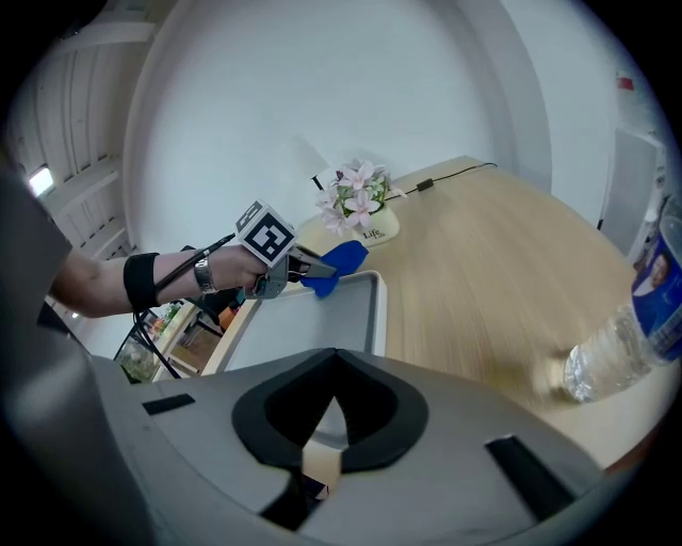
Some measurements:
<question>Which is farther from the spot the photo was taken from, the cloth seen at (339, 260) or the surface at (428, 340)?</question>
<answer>cloth seen at (339, 260)</answer>
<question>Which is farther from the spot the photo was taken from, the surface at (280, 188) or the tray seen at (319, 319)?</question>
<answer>surface at (280, 188)</answer>
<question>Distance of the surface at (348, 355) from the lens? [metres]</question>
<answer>0.093</answer>
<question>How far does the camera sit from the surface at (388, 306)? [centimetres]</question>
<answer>25.3</answer>
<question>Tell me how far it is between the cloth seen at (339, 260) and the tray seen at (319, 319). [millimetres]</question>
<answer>125</answer>
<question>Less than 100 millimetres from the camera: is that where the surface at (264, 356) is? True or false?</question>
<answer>False.</answer>
